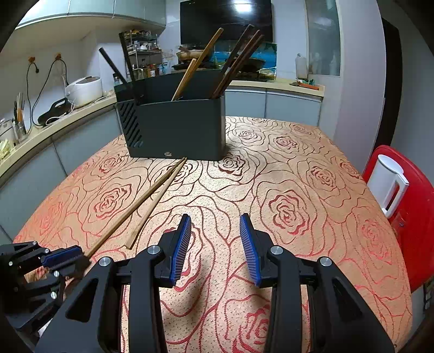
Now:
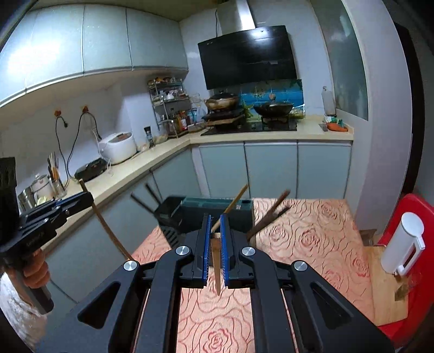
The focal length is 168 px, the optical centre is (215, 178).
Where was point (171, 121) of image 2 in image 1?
[141, 69]
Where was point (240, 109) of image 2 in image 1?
[211, 63]
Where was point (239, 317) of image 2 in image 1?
[209, 205]
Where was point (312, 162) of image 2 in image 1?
[279, 113]
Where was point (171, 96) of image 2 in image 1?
[144, 48]
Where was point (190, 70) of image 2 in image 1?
[167, 27]
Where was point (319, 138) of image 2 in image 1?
[290, 89]
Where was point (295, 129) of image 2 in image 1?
[265, 81]
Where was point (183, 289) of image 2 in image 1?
[132, 181]
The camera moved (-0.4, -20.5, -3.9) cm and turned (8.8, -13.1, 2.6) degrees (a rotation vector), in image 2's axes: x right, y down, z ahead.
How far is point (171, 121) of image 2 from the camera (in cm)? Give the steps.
In image 1: (141, 69)
Lens distortion: too large to triangulate
Depth ≈ 137.7 cm
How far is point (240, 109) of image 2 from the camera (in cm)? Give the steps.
In image 1: (211, 63)
Lens distortion: too large to triangulate
Depth ≈ 135.9 cm
